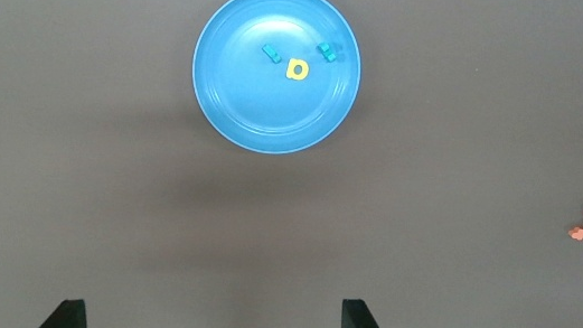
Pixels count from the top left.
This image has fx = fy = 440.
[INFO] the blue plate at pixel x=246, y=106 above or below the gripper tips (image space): above
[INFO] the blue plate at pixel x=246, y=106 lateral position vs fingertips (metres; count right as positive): 0.014
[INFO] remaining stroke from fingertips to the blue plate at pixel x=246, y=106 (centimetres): 38.5
